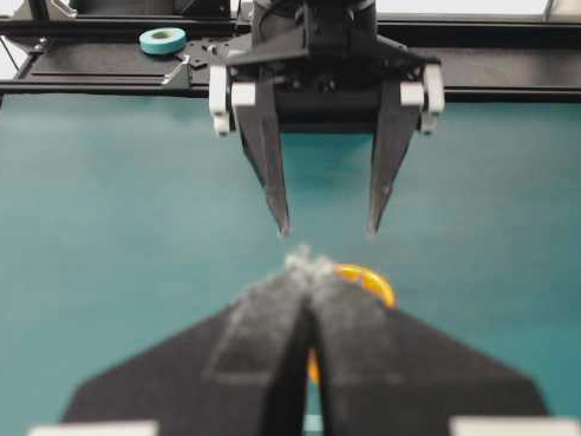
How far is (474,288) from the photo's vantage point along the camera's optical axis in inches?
20.03

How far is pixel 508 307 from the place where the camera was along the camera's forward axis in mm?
492

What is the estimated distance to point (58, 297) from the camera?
497mm

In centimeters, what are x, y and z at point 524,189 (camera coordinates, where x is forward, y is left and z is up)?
(61.8, -19.0, 2.3)

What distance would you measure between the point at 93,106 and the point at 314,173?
235mm

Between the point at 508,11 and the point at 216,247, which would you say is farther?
the point at 508,11

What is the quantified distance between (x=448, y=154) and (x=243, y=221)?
20.3 cm

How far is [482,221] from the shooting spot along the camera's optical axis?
578mm

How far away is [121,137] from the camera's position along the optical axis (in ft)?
2.243

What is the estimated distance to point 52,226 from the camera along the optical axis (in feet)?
1.859

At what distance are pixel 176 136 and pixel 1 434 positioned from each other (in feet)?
1.129

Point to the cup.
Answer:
(366, 279)

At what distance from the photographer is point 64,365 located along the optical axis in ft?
1.458

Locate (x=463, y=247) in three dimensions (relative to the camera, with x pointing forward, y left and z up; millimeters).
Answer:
(549, -125, -21)

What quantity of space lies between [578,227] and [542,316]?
0.118 meters

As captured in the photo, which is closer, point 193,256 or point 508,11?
point 193,256

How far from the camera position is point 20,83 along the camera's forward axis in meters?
0.749

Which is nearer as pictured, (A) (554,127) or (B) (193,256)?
(B) (193,256)
